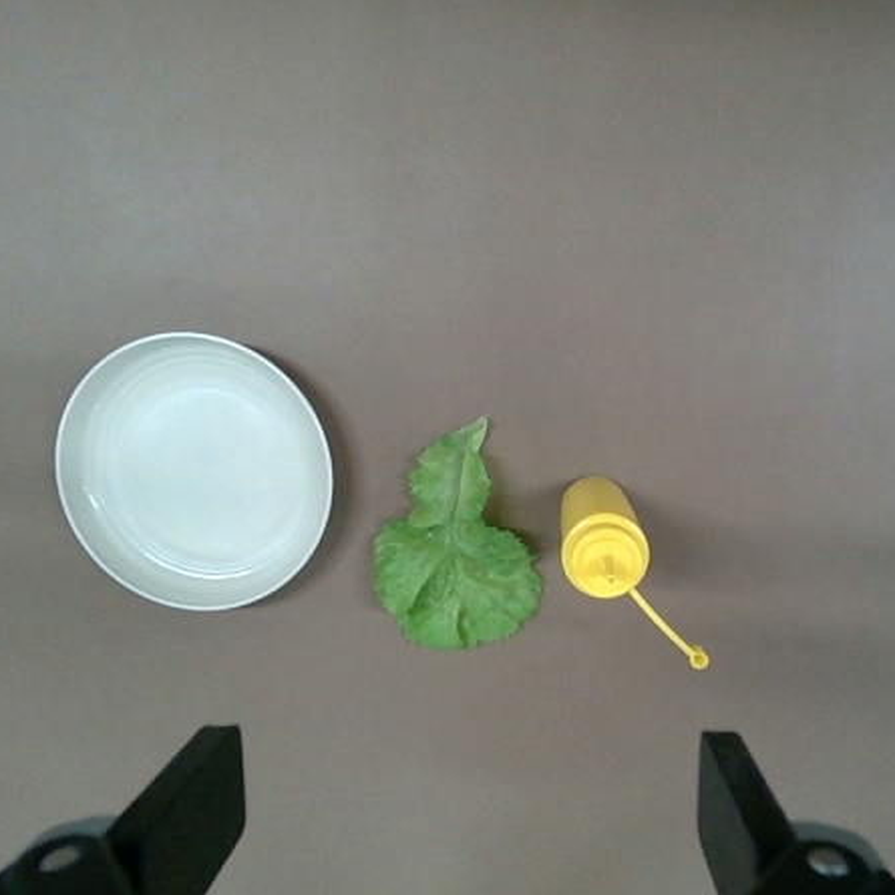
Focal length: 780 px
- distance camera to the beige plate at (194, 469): 22 in
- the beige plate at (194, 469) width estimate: 8 in
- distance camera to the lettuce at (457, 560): 22 in
